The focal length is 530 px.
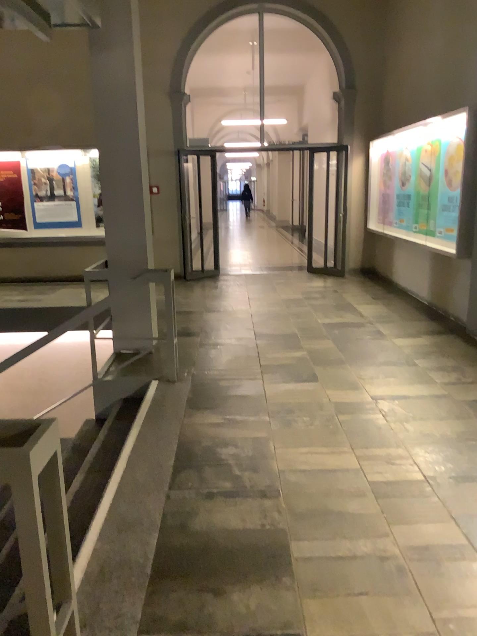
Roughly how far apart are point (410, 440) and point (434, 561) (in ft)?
3.49

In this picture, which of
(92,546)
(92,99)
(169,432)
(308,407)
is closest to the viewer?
(92,546)

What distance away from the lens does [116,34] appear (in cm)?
438

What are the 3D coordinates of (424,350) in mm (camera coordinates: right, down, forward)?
(1688, 354, 4750)

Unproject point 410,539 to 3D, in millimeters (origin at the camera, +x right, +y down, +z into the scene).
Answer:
(741, 981, 2266)

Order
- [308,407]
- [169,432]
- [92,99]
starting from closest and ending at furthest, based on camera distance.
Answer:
[169,432] → [308,407] → [92,99]

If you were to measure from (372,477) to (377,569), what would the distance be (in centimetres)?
69

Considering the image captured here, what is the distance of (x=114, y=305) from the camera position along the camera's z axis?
4.43 metres

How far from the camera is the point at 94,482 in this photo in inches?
120

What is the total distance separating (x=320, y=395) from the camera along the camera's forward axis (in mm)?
3842

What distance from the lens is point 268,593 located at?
1984mm

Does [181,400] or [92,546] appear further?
[181,400]

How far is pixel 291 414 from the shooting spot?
3.53 meters

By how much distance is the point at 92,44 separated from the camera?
14.6 feet

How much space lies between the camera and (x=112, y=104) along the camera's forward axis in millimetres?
4520

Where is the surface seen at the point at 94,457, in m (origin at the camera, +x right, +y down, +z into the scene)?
(-0.90, 0.91, 3.30)

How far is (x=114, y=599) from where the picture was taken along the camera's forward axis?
1.97m

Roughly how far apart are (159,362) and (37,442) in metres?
3.22

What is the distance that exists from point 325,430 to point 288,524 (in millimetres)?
989

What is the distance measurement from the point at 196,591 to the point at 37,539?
0.88 metres

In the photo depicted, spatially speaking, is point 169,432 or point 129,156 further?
point 129,156

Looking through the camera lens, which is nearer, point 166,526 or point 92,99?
point 166,526

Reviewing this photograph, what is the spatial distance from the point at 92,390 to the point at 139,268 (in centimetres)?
116
